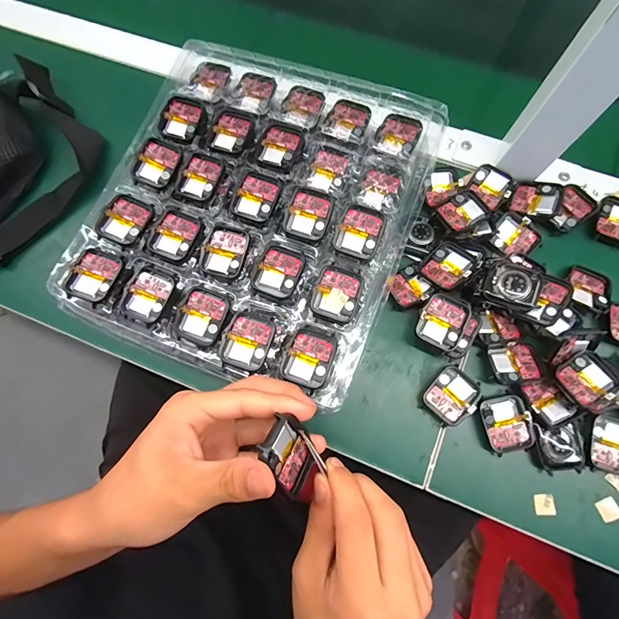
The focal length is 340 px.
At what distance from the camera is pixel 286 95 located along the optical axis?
33.8cm

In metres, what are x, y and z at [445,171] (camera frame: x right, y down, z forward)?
(0.135, -0.137, 0.341)

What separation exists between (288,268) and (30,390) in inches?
44.22

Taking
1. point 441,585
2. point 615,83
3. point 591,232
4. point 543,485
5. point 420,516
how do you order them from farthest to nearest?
point 441,585 → point 420,516 → point 591,232 → point 543,485 → point 615,83

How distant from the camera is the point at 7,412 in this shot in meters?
0.999

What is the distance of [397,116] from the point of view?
32.1 centimetres

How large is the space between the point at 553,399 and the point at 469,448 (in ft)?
0.263

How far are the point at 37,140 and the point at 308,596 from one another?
0.479 m

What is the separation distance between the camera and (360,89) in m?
0.325

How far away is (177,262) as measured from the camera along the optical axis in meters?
0.293

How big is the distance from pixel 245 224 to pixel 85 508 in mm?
226

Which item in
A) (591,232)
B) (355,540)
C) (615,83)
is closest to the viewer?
(355,540)

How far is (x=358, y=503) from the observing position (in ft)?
0.665

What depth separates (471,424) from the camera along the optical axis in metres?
0.293

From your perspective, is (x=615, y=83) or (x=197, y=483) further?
(x=615, y=83)

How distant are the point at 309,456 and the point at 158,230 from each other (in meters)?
0.224

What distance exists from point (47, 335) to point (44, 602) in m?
0.973

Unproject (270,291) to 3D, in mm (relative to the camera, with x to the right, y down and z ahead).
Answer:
(-32, -15, 283)

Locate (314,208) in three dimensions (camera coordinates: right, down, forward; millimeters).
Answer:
(4, -87, 295)

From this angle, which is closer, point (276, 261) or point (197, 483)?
point (197, 483)

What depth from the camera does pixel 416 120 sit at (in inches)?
12.51

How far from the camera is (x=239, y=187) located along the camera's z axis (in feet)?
0.986

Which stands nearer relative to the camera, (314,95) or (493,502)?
(493,502)
